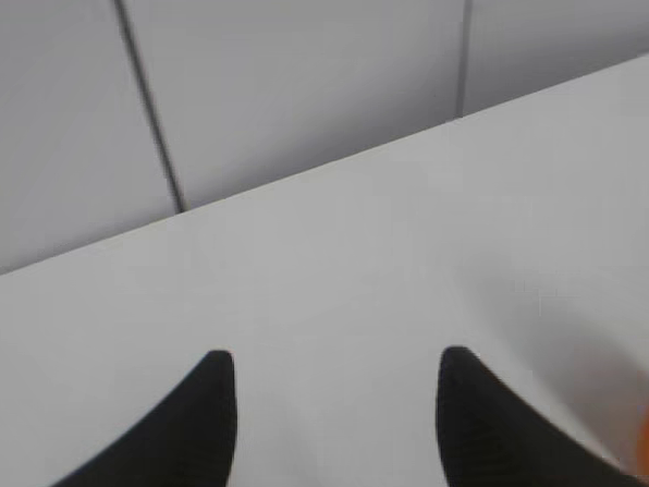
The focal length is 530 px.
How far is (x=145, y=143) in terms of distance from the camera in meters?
0.496

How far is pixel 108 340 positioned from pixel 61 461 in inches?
3.63

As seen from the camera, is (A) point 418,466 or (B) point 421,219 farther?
(B) point 421,219

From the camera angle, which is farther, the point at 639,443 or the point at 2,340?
the point at 2,340

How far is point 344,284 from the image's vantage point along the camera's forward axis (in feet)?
1.298

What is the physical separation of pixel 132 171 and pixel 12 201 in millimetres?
103

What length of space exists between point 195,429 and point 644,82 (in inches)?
25.52

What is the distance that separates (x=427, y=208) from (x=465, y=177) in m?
0.058

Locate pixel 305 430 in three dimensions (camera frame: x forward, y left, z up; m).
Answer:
(0.306, 0.011, -0.105)

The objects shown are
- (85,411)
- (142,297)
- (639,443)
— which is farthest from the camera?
(142,297)

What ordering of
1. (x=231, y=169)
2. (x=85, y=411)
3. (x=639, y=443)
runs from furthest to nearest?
(x=231, y=169) > (x=85, y=411) > (x=639, y=443)

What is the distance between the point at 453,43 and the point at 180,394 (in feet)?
1.897

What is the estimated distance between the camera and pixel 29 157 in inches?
18.14

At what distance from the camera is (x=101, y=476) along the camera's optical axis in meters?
0.074

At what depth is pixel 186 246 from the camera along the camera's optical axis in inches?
18.31

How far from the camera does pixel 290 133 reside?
0.560m

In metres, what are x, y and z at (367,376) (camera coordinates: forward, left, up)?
(0.328, -0.026, -0.081)

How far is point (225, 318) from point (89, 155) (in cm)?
21.5

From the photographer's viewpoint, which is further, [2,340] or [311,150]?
[311,150]

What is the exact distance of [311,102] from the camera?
55.3 centimetres

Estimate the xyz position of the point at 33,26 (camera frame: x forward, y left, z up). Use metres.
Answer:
(0.412, 0.224, 0.167)

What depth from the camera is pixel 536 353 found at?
0.325 metres

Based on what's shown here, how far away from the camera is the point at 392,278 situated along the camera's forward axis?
0.394m
